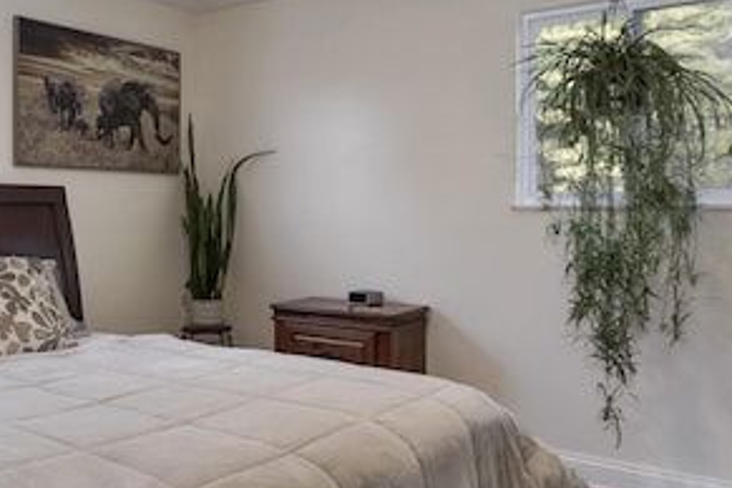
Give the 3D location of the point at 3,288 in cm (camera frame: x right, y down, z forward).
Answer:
(-141, 18, 285)

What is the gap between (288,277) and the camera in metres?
4.58

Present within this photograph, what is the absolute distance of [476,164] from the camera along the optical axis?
157 inches

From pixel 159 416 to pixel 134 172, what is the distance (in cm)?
269

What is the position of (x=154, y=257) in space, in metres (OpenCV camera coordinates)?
(-1.29, 0.09, 4.60)

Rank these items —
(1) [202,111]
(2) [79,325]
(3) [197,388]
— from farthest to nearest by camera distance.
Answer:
(1) [202,111] > (2) [79,325] > (3) [197,388]

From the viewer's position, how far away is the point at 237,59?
4691 mm

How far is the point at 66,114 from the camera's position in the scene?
392cm

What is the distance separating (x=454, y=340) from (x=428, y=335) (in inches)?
5.2

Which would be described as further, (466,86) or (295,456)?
(466,86)

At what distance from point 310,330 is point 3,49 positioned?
2080mm

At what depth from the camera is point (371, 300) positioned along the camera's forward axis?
4067 millimetres

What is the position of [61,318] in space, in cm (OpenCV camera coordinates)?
(-124, 31, 303)

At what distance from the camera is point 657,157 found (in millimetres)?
3397

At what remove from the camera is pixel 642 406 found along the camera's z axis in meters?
3.70

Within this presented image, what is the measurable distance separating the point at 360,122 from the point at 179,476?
2976 mm

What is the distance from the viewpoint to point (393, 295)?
4.24m

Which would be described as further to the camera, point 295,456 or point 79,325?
point 79,325

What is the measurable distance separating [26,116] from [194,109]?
1.31 m

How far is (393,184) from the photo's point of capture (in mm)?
4211

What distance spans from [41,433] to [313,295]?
2.76 meters

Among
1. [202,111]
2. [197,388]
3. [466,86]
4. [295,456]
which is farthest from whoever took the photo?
[202,111]

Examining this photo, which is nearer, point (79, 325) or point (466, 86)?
point (79, 325)
